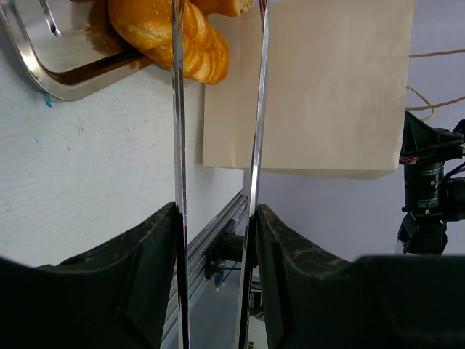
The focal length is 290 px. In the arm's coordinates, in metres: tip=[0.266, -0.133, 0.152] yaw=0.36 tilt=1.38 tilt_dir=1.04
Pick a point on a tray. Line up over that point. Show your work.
Tray: pixel (73, 54)
Where the gripper would land: (10, 191)
Error right in the image ≈ 0.063 m
Error up in the image ≈ 0.095 m
Image right, in the arm's axes = (cos(yaw), sin(yaw)) = (cos(0.36), sin(0.36)) = (0.936, 0.352)
Image up, in the arm's axes = (-sin(yaw), cos(yaw)) = (-0.352, 0.936)
Move = error right · image right + error up · image up = 0.063 · (0.936, 0.352) + 0.095 · (-0.352, 0.936) = (0.026, 0.111) m
Target = tip + move = (0.266, -0.133) + (0.026, 0.111) = (0.292, -0.022) m
Length of the move = √(0.026² + 0.111²) = 0.114 m
Lined up before moving (within 0.02 m)? 0.114 ≥ 0.02, so no
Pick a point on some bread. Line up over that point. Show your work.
Bread: pixel (141, 21)
Where the gripper would land: (10, 191)
Error right in the image ≈ 0.105 m
Error up in the image ≈ 0.127 m
Image right, in the arm's axes = (cos(yaw), sin(yaw)) = (cos(0.36), sin(0.36)) = (0.936, 0.352)
Image up, in the arm's axes = (-sin(yaw), cos(yaw)) = (-0.352, 0.936)
Move = error right · image right + error up · image up = 0.105 · (0.936, 0.352) + 0.127 · (-0.352, 0.936) = (0.054, 0.156) m
Target = tip + move = (0.266, -0.133) + (0.054, 0.156) = (0.320, 0.023) m
Length of the move = √(0.054² + 0.156²) = 0.165 m
Lined up before moving (within 0.02 m)? 0.165 ≥ 0.02, so no
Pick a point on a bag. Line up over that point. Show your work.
Bag: pixel (338, 59)
Where the gripper would land: (10, 191)
Error right in the image ≈ 0.335 m
Error up in the image ≈ 0.126 m
Image right, in the arm's axes = (cos(yaw), sin(yaw)) = (cos(0.36), sin(0.36)) = (0.936, 0.352)
Image up, in the arm's axes = (-sin(yaw), cos(yaw)) = (-0.352, 0.936)
Move = error right · image right + error up · image up = 0.335 · (0.936, 0.352) + 0.126 · (-0.352, 0.936) = (0.269, 0.236) m
Target = tip + move = (0.266, -0.133) + (0.269, 0.236) = (0.535, 0.103) m
Length of the move = √(0.269² + 0.236²) = 0.358 m
Lined up before moving (within 0.02 m)? 0.358 ≥ 0.02, so no
